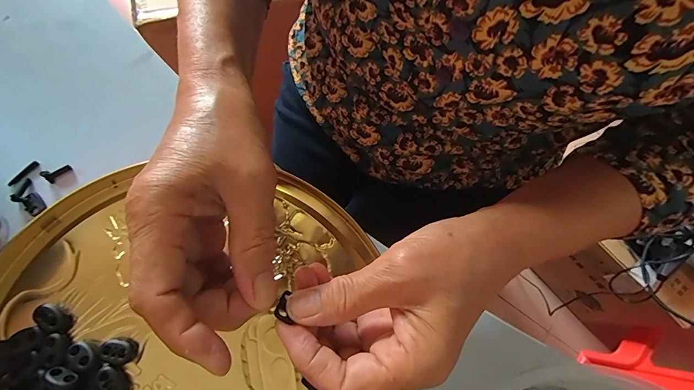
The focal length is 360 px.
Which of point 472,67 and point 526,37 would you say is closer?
point 526,37

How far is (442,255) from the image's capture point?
176 mm

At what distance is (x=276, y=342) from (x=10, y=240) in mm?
199

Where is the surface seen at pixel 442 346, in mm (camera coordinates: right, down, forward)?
(44, 69, 164)

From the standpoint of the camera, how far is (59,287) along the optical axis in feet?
0.829

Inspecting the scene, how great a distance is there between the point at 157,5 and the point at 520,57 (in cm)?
64.9

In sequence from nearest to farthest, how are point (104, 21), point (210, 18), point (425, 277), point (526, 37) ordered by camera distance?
point (425, 277), point (526, 37), point (210, 18), point (104, 21)

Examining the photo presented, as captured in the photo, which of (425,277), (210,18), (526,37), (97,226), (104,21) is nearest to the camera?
(425,277)

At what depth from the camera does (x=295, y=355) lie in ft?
0.561

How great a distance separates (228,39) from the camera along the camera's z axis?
0.218 metres

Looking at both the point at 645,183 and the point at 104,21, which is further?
the point at 104,21

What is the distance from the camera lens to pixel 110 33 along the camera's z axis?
1.034 feet

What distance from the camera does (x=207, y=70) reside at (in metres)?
0.198

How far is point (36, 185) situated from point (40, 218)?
1.36 inches

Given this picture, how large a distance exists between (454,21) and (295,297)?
183mm

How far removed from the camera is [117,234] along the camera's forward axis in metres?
0.264

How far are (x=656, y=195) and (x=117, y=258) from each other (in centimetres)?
36.9

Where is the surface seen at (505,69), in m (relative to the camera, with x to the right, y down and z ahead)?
(0.095, -0.075, 0.214)

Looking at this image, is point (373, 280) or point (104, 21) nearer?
point (373, 280)

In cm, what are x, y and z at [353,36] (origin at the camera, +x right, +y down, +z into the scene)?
(0.6, -13.0, 29.1)

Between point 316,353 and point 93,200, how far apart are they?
0.218 metres

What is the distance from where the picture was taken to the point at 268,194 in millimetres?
182

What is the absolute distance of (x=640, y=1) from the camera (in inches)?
6.00
